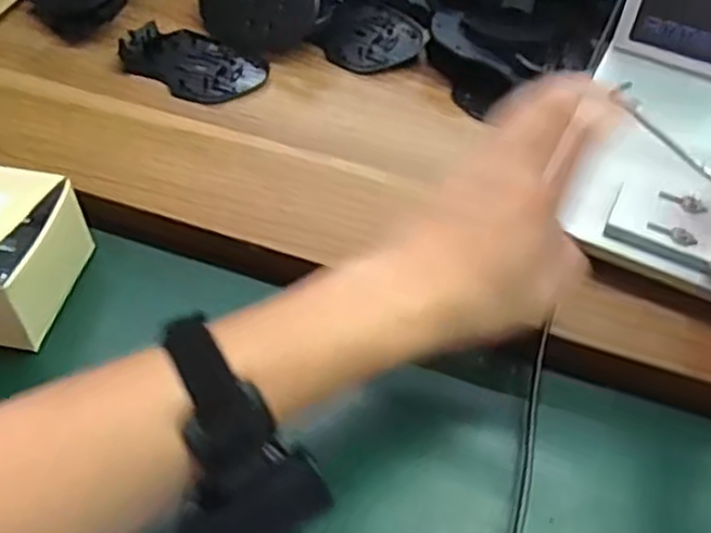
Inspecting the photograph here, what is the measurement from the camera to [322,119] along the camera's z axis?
1.816 feet

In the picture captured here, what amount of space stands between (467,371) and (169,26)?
37.3 cm

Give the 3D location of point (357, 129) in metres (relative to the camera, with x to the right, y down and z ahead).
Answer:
(0.002, -0.101, 0.551)

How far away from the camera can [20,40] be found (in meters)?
0.594

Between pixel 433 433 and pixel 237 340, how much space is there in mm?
170

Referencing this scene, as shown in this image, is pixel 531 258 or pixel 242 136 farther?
pixel 242 136

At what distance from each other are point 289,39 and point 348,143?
0.353 feet

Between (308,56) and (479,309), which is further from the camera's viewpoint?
(308,56)

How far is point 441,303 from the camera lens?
35.5 cm

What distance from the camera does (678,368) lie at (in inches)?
17.32

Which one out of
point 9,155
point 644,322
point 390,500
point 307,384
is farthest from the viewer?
point 9,155

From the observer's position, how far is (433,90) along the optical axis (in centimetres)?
57.6

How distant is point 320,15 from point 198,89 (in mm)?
111

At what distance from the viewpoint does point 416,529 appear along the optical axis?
0.390 m

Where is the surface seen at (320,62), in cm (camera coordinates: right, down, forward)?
(-2.8, -16.2, 58.9)

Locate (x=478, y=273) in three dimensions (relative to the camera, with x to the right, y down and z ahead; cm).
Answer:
(5.9, 0.3, 36.3)

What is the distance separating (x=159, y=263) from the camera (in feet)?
1.825

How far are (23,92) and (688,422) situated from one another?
0.501 m

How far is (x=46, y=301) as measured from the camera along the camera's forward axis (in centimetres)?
45.2

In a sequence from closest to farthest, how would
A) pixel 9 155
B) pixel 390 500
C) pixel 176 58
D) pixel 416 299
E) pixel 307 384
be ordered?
pixel 307 384
pixel 416 299
pixel 390 500
pixel 9 155
pixel 176 58

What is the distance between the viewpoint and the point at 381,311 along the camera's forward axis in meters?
0.347

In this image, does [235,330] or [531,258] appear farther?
[531,258]
